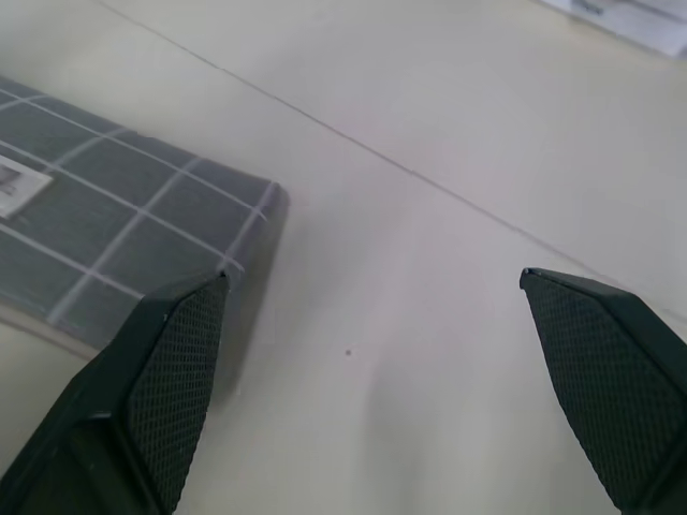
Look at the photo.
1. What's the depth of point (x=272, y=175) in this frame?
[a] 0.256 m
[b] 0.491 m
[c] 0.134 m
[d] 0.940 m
[a]
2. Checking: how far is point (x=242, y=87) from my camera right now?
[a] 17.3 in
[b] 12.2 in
[b]
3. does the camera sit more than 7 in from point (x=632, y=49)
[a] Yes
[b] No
[a]
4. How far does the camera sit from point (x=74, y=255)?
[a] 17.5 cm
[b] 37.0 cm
[a]
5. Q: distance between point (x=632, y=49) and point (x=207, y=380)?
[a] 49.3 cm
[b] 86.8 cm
[a]
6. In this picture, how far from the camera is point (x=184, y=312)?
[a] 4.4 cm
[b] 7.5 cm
[b]
